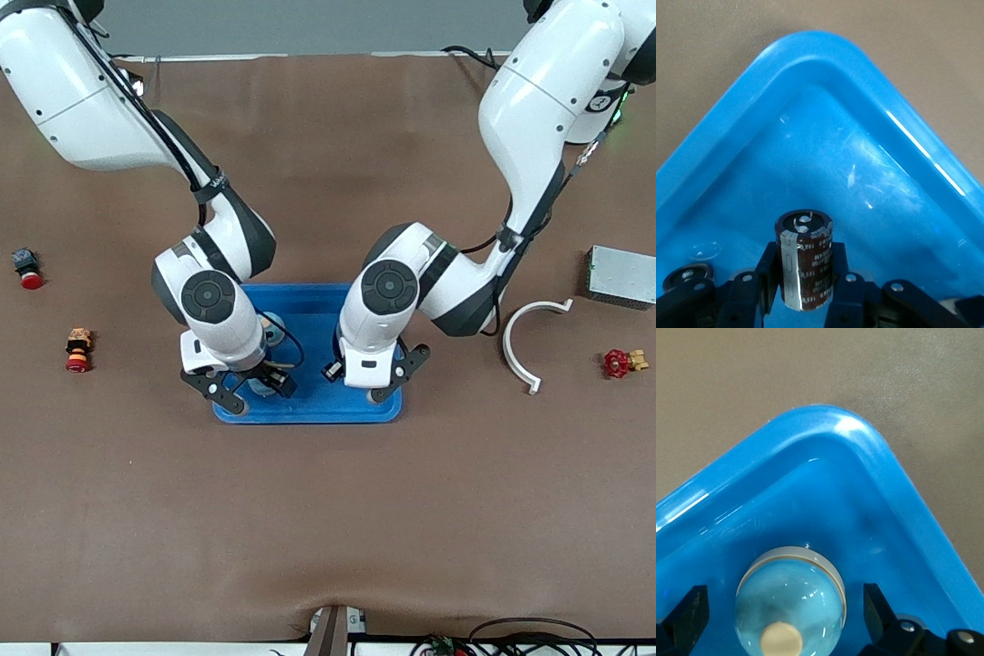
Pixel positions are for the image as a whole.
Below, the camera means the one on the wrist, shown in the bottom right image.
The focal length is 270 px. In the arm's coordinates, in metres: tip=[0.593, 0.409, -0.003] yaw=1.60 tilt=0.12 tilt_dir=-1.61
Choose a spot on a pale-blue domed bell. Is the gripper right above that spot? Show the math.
Pale-blue domed bell: at (795, 618)
Going straight down, the gripper lands at: (785, 589)
Error right in the picture ≈ 0.012 m
Error up in the picture ≈ 0.006 m, ignoring height (the point only appears below the landing spot because of the viewpoint)
Picture right, in the arm's axes = (cos(yaw), sin(yaw)) = (cos(1.60), sin(1.60)) = (-0.029, 1.000)
Picture up, in the arm's axes = (-sin(yaw), cos(yaw)) = (-1.000, -0.029)
Move = error right · picture right + error up · picture up = 0.012 · (-0.029, 1.000) + 0.006 · (-1.000, -0.029) = (-0.006, 0.012) m
Goal = tip + move = (0.593, 0.409) + (-0.006, 0.012) = (0.587, 0.421) m
Length of the move = √((-0.006)² + 0.012²) = 0.013 m
Lined up (within 0.02 m)? 0.013 < 0.02, so yes
